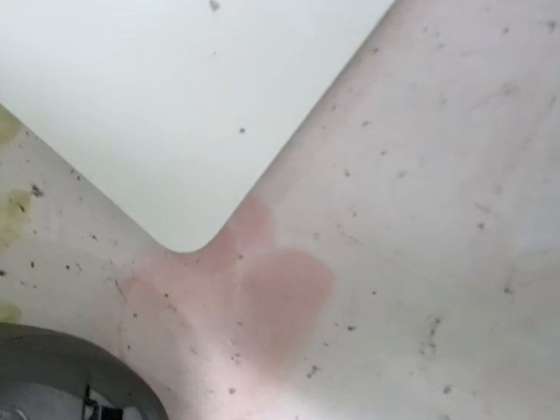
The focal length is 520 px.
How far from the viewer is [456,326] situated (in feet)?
0.481

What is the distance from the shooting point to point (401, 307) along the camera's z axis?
147 mm

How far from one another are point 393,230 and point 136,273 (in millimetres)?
68

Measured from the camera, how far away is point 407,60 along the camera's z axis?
0.143m

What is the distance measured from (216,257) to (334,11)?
6.1cm

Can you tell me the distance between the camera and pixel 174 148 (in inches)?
5.31

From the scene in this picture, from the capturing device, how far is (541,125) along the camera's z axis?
14.3cm

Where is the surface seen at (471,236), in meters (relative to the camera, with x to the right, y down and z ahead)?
(0.042, 0.007, 0.145)

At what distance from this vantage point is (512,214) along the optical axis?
0.145m

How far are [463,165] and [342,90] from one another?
32 mm

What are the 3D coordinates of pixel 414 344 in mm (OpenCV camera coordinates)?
(32, 33, 147)

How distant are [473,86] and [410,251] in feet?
0.121

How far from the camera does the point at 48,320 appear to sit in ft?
0.491

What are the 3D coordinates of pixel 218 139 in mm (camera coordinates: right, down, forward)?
(-16, -16, 134)

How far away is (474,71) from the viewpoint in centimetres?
14.3

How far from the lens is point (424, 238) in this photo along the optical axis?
145mm

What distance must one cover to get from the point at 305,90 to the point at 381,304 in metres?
0.054

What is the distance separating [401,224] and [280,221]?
29mm
